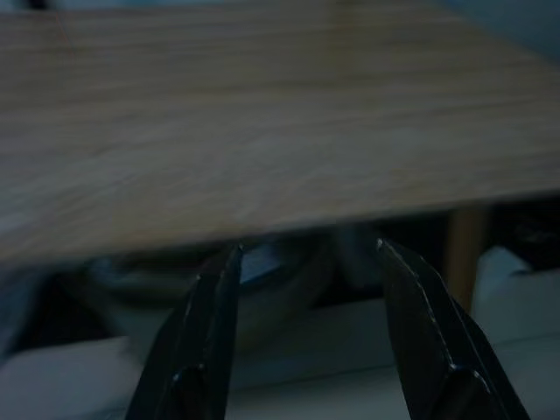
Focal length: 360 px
Input: Along the viewing direction, how far away is the surface at x=304, y=142? Measure in cm. No need to be exact. Say it as you would aloud.
Output: twenty-nine centimetres
Input: Nearer to camera: the surface at x=18, y=257, or the surface at x=485, y=364?
Output: the surface at x=485, y=364
Input: distance the surface at x=510, y=199 and the surface at x=458, y=144
Measure in cm. No need to be exact. Say it as you would aloud.
Output: six centimetres
